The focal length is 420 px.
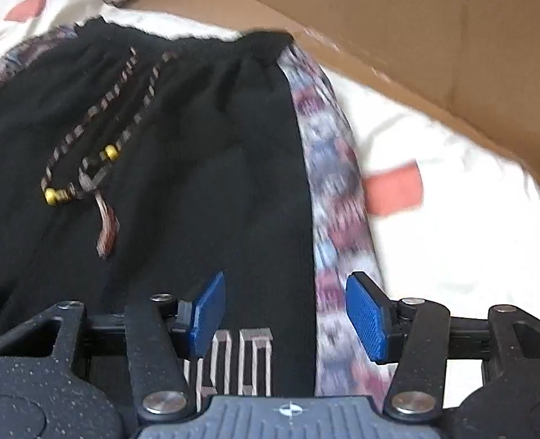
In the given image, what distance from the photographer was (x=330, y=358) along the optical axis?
0.888 feet

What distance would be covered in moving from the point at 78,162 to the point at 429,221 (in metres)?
0.314

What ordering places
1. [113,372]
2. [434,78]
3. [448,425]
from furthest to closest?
1. [434,78]
2. [113,372]
3. [448,425]

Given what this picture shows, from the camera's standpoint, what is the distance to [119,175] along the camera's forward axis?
350 millimetres

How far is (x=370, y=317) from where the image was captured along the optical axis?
0.325ft

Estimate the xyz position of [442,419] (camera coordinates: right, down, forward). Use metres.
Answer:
(0.025, 0.031, 0.055)

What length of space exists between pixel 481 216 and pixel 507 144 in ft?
0.311

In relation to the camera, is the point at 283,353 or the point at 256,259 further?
the point at 256,259

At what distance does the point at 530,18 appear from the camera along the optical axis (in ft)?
0.789

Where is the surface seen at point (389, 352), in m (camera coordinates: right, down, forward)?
(0.027, 0.031, 0.091)

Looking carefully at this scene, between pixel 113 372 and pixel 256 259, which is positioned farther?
pixel 256 259

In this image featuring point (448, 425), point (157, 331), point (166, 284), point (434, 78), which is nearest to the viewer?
point (448, 425)

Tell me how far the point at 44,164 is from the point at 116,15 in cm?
26.8

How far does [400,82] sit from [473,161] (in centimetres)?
13.4

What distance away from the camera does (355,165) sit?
33.4 cm

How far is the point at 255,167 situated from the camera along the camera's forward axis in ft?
1.156

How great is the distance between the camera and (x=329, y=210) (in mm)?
317

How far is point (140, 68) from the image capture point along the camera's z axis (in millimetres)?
414

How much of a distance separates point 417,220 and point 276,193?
0.115m

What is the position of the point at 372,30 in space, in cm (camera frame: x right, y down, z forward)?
(11.0, -20.2, 41.3)

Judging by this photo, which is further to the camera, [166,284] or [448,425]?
[166,284]

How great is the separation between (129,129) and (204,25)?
19.8 cm

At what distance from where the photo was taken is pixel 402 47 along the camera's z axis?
1.288 ft
